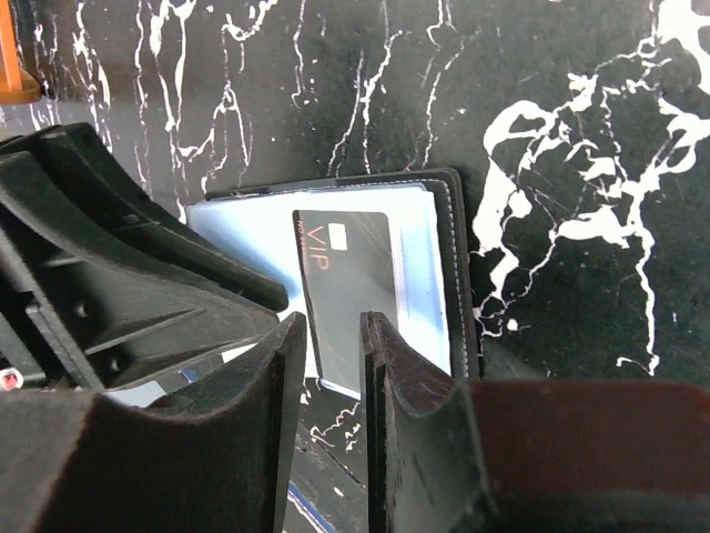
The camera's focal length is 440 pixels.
The camera is separated from the card holder at 427,255 by 15.5 centimeters.
The spot at 230,213 is more remote from the camera than the black card at 344,278 by 3.5 centimeters.
The distance from the black card at 344,278 to the card holder at 427,255 is 4.3 centimeters.
The picture puts the spot at 269,89 at a depth of 19.8 centimeters.
Between the spot at 149,161 and the spot at 87,330, the one that comes first in depth is the spot at 87,330.
